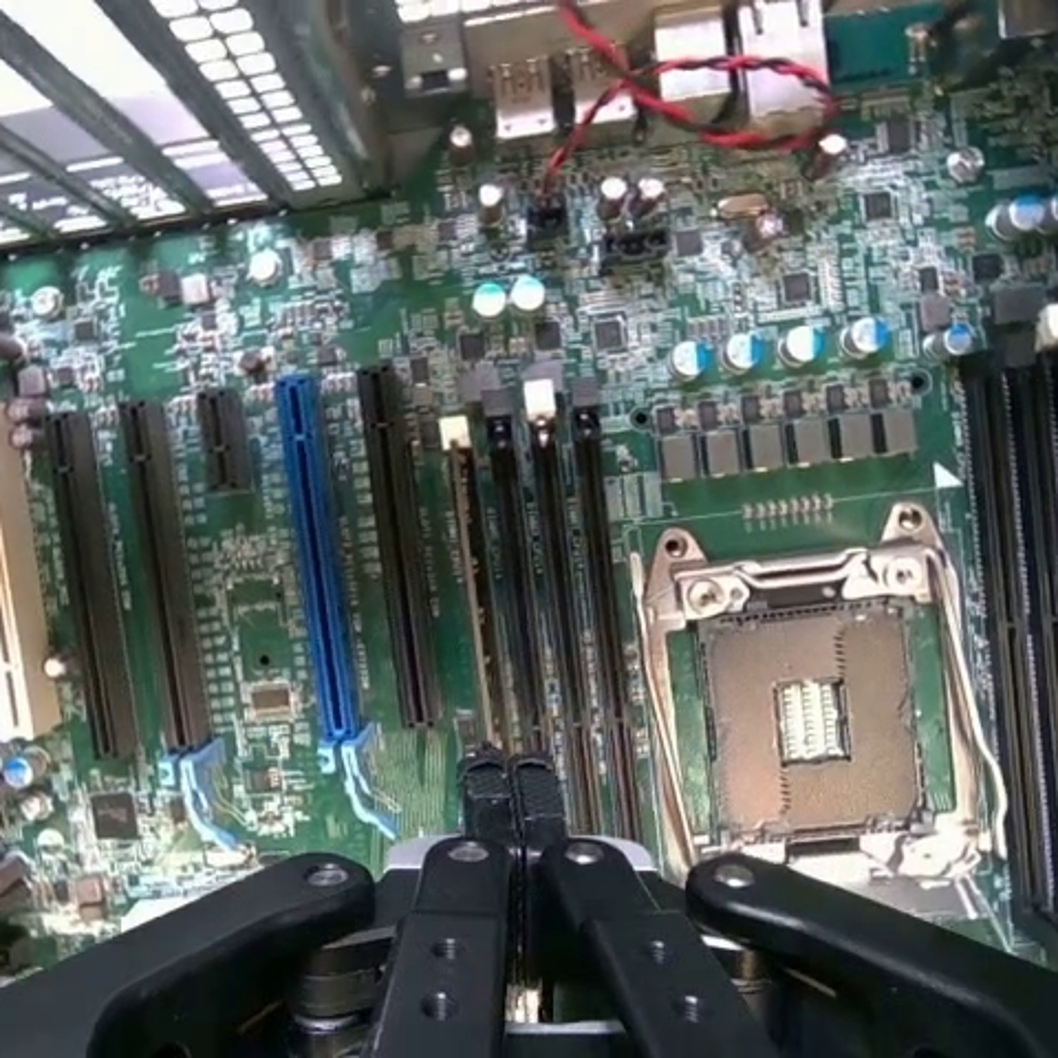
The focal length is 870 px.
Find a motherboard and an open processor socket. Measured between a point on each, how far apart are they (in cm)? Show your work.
Motherboard: pixel (263, 638), depth ~ 22.6 cm
Open processor socket: pixel (814, 717), depth ~ 21.4 cm
Difference in the image plane ~ 14.0 cm
Depth difference = 22.6 - 21.4 = 1.2 cm
Straight-line distance = sqrt(difference in the image plane**2 + depth difference**2) = sqrt(14.0**2 + 1.2**2) = 14.1 cm
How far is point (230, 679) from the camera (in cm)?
22.8
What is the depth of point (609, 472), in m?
0.216
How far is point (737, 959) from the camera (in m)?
0.098
